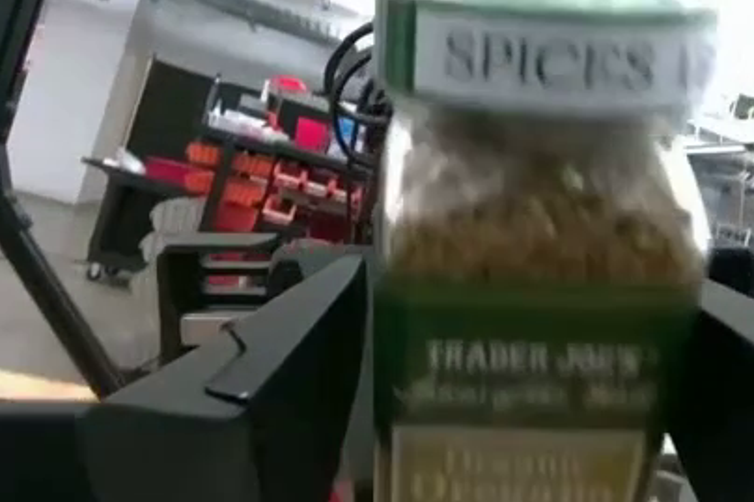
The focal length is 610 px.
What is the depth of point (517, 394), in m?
0.074
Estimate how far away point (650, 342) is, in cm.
7.4
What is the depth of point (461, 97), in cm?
6.7
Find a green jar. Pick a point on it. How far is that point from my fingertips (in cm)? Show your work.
Where the fingertips would meet: at (494, 278), depth ≈ 10.9 cm
Green jar: at (547, 68), depth ≈ 6.5 cm
Ahead = object depth - fingertip depth = 6.5 - 10.9 = -4.4 cm
Right of the fingertips ≈ 0.1 cm
Down from the fingertips ≈ -3.0 cm
Straight-line distance = sqrt(ahead^2 + right^2 + down^2) = sqrt((-4.4)^2 + 0.1^2 + (-3.0)^2) = 5.3 cm
